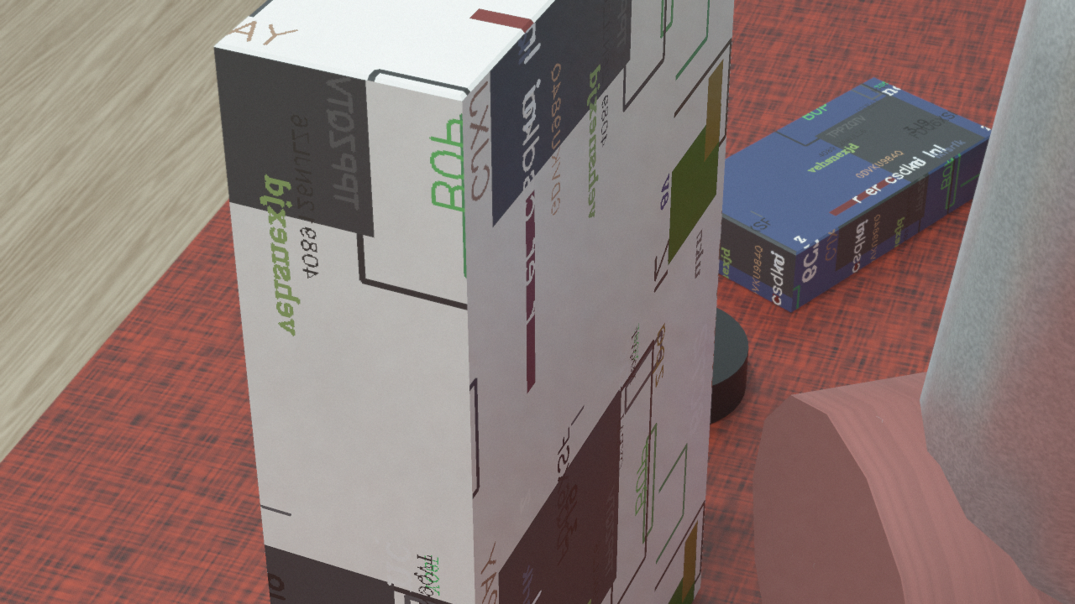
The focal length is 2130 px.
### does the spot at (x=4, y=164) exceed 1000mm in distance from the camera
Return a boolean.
true

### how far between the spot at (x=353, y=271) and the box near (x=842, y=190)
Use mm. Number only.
460

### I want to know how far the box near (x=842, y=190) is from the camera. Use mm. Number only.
906

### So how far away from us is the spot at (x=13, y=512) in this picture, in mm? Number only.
783

